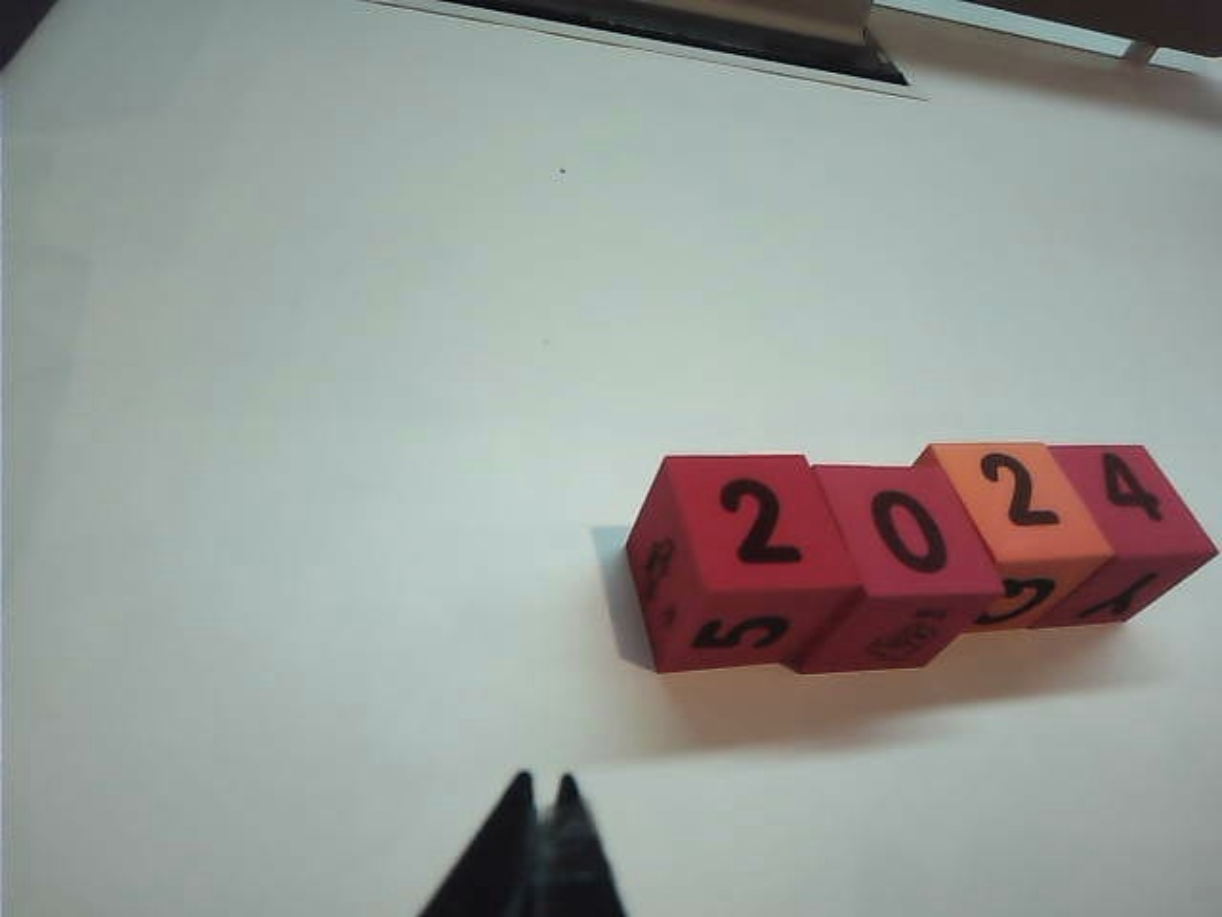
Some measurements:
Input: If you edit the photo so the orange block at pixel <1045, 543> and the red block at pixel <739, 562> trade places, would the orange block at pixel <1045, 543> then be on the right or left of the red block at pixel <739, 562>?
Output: Left.
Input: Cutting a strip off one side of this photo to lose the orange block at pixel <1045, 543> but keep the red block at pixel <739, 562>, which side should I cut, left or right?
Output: Right.
